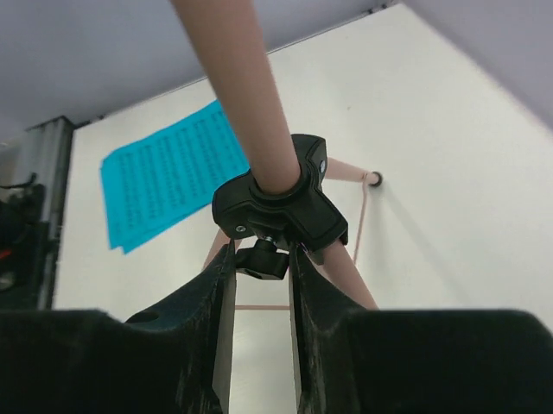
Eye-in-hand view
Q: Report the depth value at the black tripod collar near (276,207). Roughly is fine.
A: 14 centimetres
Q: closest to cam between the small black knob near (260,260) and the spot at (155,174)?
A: the small black knob near (260,260)
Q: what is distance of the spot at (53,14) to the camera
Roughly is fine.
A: 58 centimetres
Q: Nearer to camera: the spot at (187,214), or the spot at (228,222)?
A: the spot at (228,222)
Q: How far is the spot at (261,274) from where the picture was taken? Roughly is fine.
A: 15 centimetres
